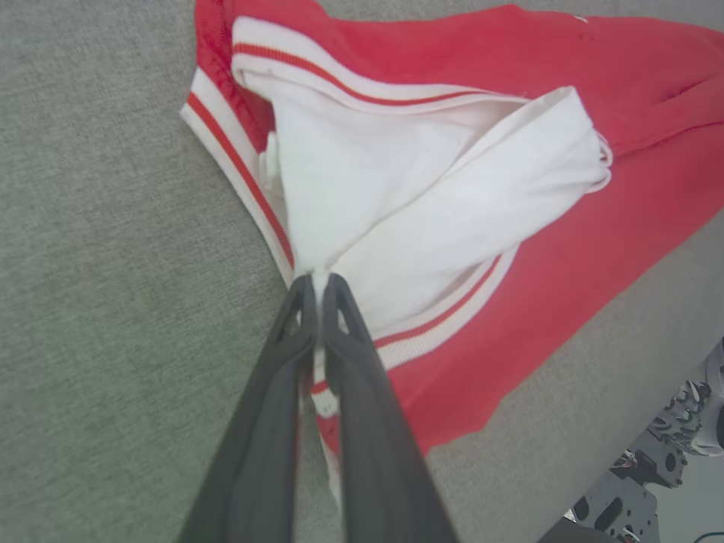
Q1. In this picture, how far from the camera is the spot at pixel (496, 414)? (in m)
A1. 0.175

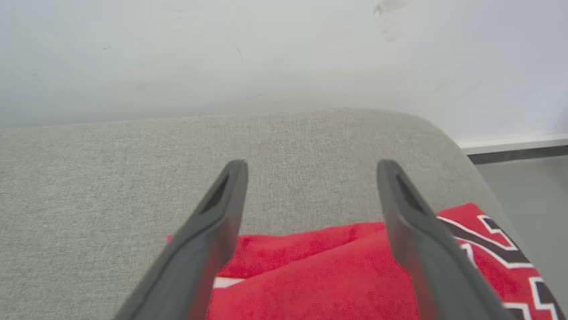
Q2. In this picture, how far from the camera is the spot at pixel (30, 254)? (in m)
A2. 0.219

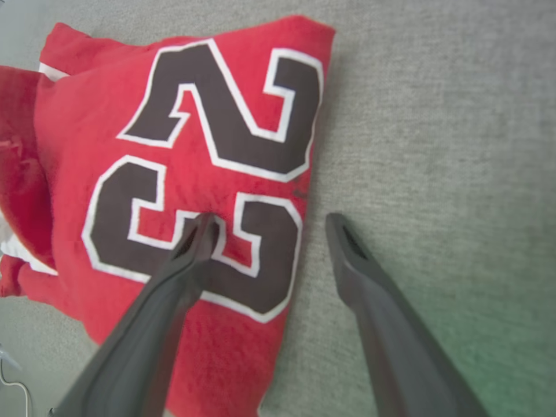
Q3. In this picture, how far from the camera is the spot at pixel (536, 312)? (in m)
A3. 0.076

